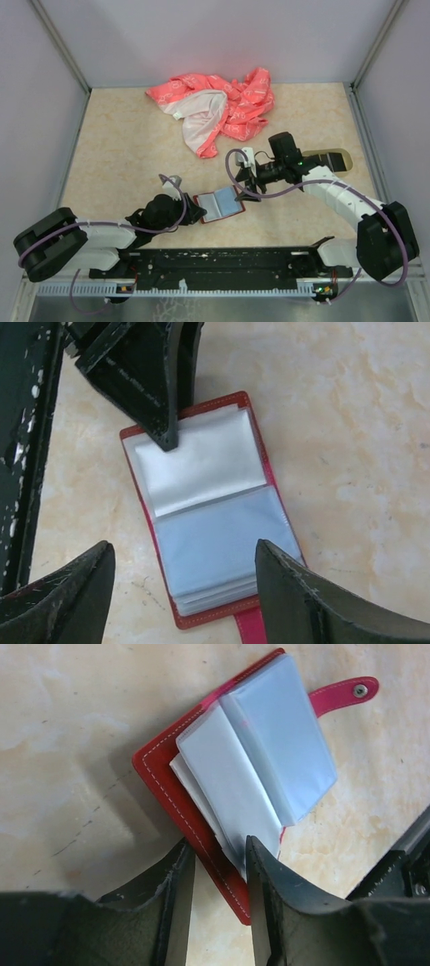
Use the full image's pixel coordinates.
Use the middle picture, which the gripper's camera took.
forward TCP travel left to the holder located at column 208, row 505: 3.7 inches
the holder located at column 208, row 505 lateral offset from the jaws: right 0.6 inches
